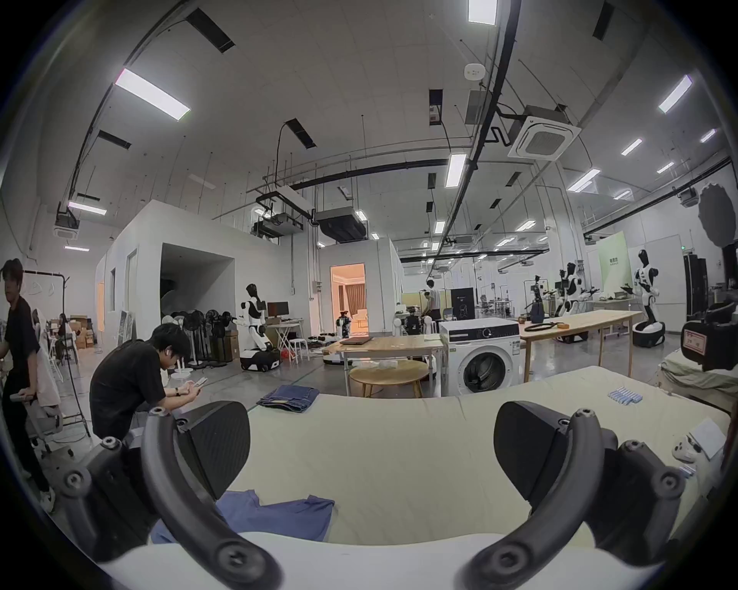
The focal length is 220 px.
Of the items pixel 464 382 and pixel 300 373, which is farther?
pixel 300 373

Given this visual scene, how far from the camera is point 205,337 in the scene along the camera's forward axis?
382.5 cm

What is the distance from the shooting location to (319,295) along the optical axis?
693.8cm

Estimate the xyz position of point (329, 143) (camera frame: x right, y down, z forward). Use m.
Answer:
(-1.049, -4.020, 4.842)

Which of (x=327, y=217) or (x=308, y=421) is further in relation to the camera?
(x=327, y=217)

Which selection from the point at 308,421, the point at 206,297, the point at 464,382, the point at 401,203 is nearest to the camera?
the point at 308,421

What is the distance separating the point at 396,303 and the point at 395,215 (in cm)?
459.9

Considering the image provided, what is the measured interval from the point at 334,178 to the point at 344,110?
1731 millimetres

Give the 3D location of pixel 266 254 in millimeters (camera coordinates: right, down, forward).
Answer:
(-2906, -1153, 5683)

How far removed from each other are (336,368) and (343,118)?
5.36m

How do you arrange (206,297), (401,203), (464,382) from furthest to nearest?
(401,203), (206,297), (464,382)

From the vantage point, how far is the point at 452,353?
4.978 ft

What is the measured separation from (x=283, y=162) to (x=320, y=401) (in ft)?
21.55

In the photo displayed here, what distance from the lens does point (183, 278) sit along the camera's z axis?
4996mm

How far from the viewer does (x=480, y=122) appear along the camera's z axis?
2607 mm

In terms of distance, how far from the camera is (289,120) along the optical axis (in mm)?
3728

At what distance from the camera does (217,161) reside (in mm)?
4462

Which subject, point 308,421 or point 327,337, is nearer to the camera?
point 308,421

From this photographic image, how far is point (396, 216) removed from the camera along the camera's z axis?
30.670ft

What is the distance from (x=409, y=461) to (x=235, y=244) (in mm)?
5542

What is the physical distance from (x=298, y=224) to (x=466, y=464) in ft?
21.53

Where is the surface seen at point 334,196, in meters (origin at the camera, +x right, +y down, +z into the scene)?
(-1.339, -3.779, 7.764)

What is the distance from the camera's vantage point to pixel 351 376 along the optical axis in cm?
192.3
